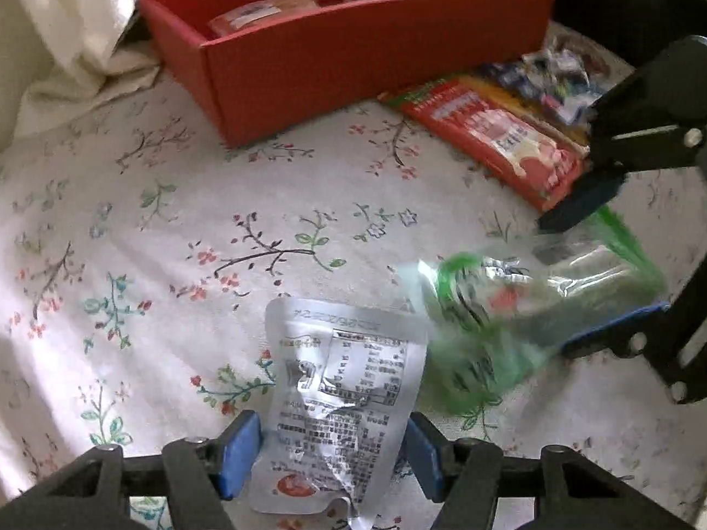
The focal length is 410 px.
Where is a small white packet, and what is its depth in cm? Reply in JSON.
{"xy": [351, 365], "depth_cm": 15.3}
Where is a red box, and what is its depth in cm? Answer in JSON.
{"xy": [257, 82], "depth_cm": 18.1}
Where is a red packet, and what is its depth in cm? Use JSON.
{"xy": [539, 165], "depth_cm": 20.0}
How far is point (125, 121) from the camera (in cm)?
23.7
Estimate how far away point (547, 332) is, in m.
0.157
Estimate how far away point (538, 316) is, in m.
0.153
